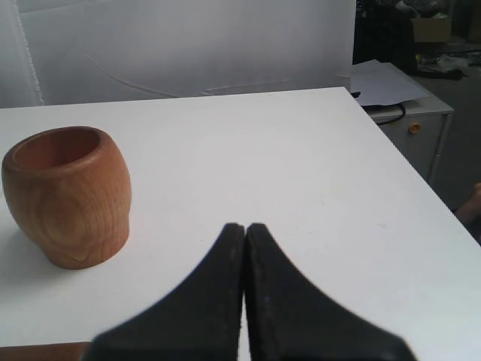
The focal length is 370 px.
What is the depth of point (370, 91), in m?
0.749
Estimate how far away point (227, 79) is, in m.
0.779
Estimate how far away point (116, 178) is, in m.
0.316
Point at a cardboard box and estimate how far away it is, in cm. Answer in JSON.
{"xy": [430, 30], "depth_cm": 104.1}
